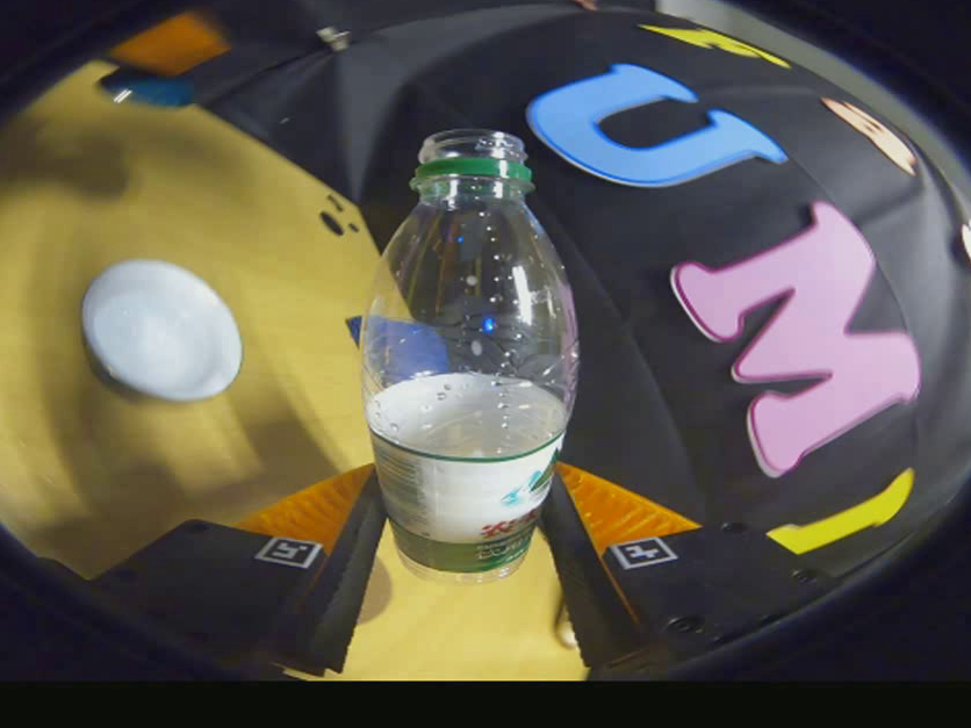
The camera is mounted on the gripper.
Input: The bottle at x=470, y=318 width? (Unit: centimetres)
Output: ~6.2 centimeters.
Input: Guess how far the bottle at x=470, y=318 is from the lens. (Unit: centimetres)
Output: ~8.5 centimeters.
